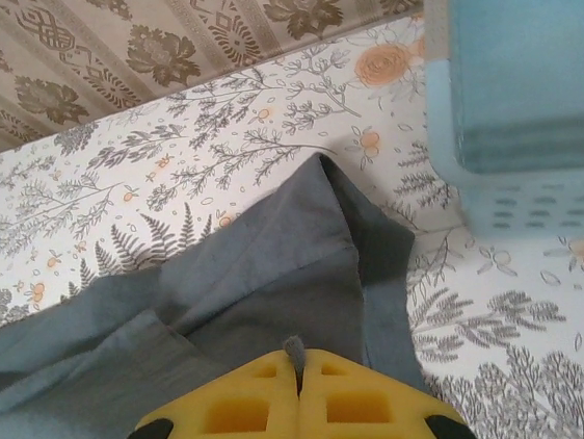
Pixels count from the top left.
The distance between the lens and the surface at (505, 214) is 18.5 cm.
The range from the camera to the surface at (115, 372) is 25.1 cm.
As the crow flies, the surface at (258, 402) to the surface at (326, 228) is 17.2 cm.
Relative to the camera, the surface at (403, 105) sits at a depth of 27.8 cm.
